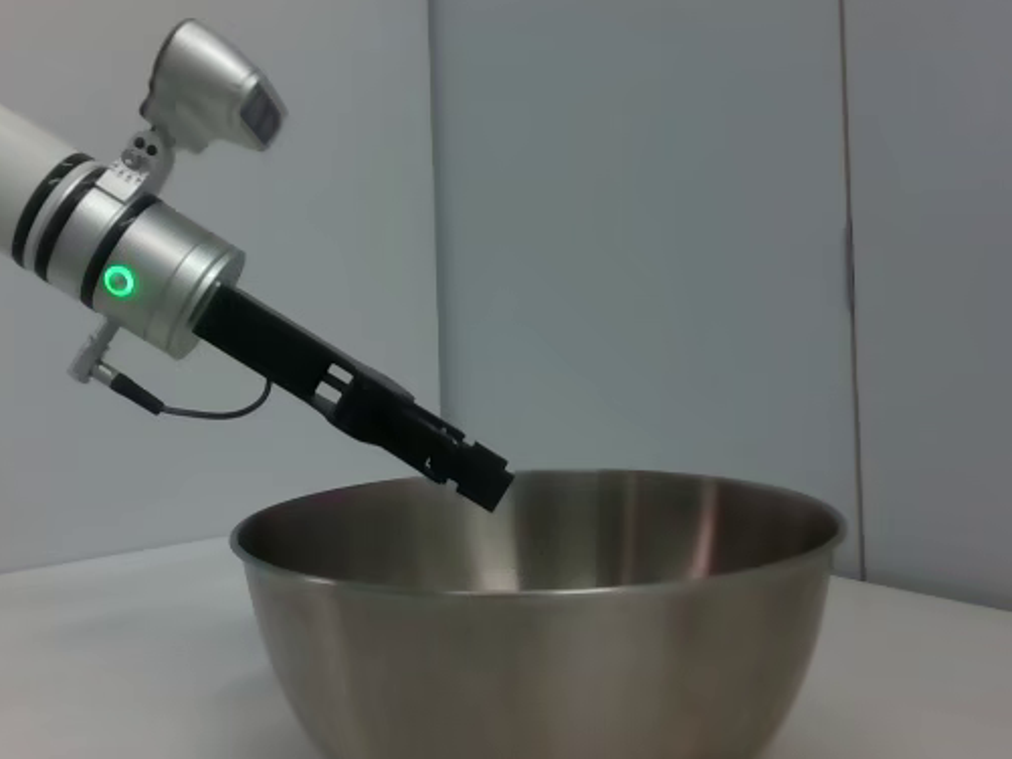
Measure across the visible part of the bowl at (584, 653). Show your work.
Physical size ≈ 17.7 cm
Edges: (270, 655), (815, 640)
Size in pixels = √((815 - 270)² + (655 - 640)²) = 545 px
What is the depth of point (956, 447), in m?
0.657
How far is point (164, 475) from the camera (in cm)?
88.3
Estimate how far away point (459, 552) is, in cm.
55.3
